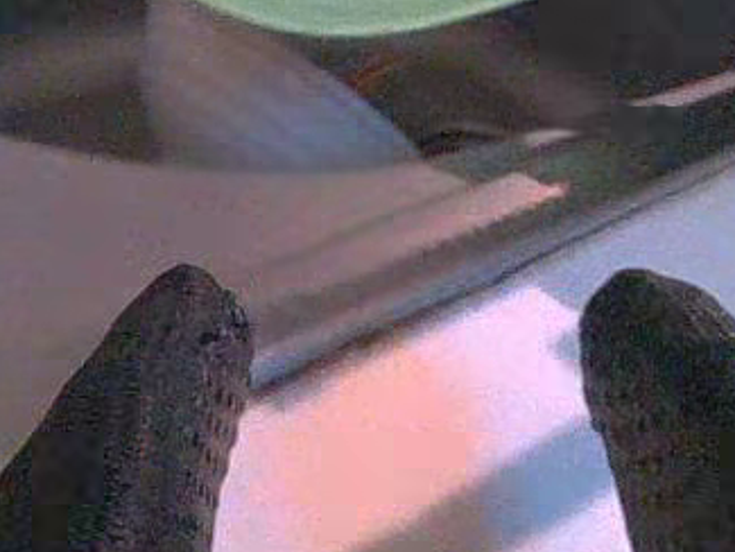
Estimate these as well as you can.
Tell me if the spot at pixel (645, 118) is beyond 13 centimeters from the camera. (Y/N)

Y

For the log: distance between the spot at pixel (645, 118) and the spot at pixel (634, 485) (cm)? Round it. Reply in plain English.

The spot at pixel (645, 118) and the spot at pixel (634, 485) are 14 centimeters apart.

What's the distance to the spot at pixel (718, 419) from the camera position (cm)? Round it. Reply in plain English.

The camera sees the spot at pixel (718, 419) at a depth of 7 centimeters.

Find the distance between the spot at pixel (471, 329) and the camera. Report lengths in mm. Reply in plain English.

The estimated depth of the spot at pixel (471, 329) from the camera is 155 millimeters.

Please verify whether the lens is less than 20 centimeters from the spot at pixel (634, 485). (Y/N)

Y

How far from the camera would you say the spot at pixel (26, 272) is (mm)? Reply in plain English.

Measured from the camera, the spot at pixel (26, 272) is 140 millimeters away.

